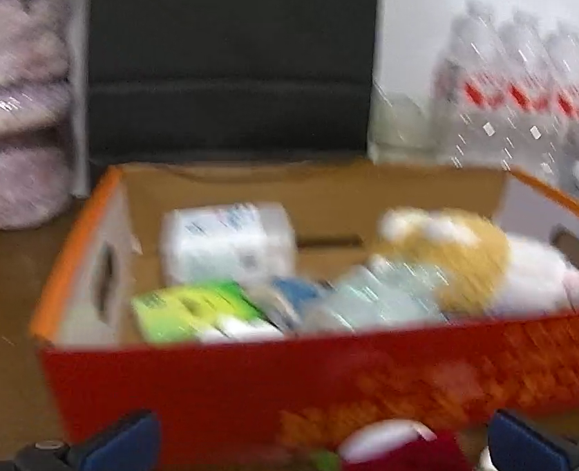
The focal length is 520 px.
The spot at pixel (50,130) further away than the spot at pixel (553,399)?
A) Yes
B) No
A) Yes
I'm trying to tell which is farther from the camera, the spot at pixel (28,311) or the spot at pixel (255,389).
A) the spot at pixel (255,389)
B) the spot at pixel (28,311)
B) the spot at pixel (28,311)
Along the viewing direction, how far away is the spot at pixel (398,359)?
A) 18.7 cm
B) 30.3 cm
A) 18.7 cm
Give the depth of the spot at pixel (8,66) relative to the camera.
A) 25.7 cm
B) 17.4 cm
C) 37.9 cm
C) 37.9 cm
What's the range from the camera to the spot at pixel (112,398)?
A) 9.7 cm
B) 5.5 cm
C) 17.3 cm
C) 17.3 cm
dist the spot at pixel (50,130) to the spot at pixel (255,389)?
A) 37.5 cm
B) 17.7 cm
A) 37.5 cm
